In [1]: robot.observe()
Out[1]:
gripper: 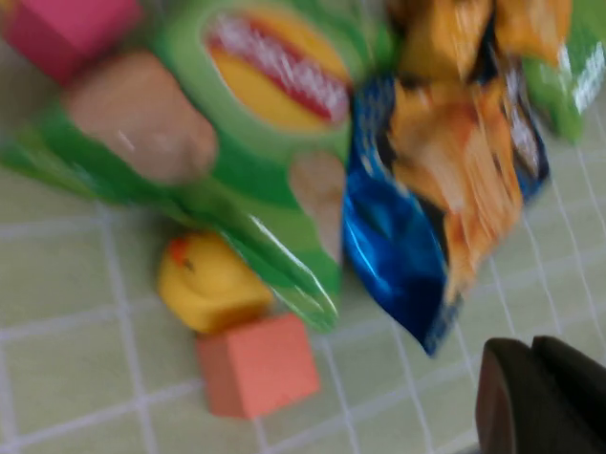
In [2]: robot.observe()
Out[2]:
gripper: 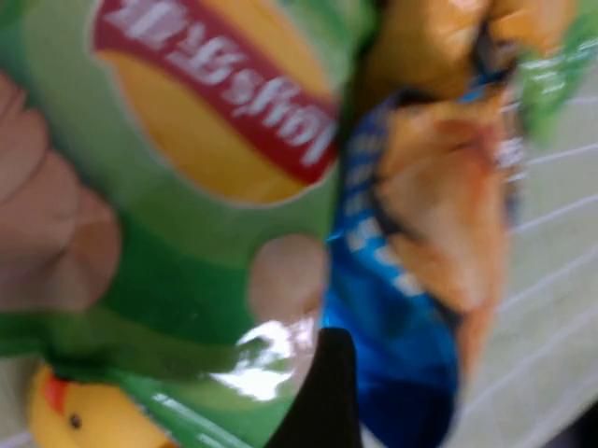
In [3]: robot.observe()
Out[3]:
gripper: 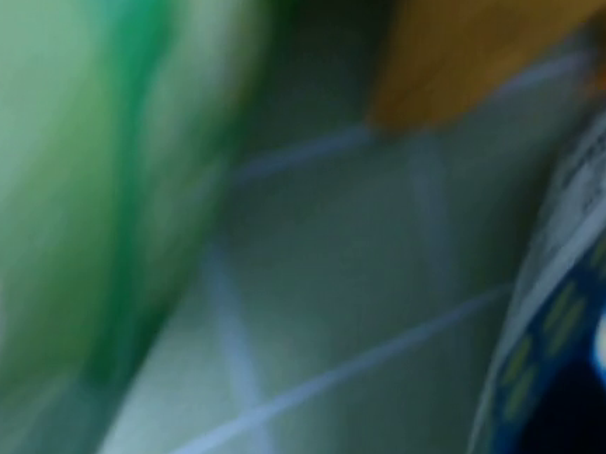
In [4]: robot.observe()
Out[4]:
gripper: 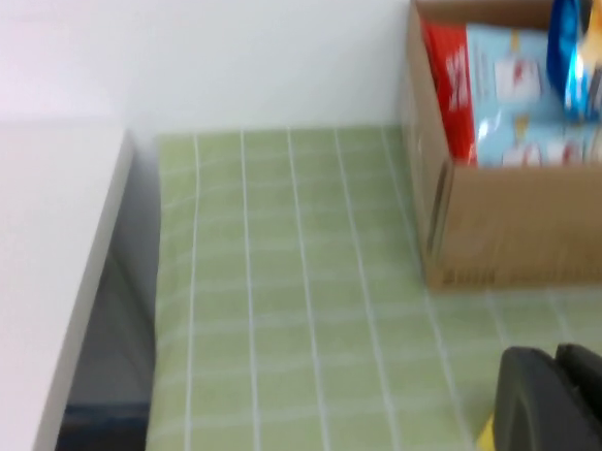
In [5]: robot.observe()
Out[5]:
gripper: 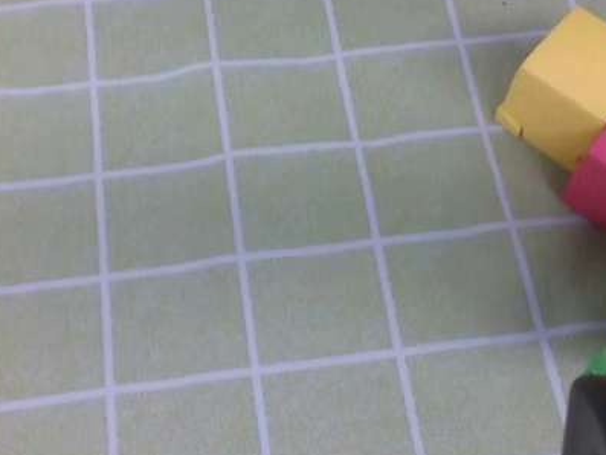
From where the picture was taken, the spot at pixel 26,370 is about 12.3 in away.
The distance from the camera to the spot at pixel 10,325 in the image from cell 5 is 12.6 in.
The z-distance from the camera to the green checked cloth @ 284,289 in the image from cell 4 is 21.1 in.
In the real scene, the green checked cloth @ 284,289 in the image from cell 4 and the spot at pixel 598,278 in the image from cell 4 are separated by 10.1 in, point to point.
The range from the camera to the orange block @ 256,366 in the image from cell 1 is 9.3 in.
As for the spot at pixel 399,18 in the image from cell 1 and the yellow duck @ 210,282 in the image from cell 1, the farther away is the spot at pixel 399,18 in the image from cell 1.
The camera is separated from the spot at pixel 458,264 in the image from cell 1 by 10.5 in.
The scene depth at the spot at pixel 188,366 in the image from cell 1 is 10.1 in.
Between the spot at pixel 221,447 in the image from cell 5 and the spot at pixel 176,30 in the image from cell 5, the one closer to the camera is the spot at pixel 221,447 in the image from cell 5.
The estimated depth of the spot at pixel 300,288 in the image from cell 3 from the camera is 6.1 in.
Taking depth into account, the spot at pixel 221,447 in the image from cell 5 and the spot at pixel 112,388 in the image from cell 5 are 1.7 in apart.
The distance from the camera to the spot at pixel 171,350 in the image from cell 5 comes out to 12.5 in.
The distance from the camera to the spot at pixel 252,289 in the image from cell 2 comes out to 5.2 in.
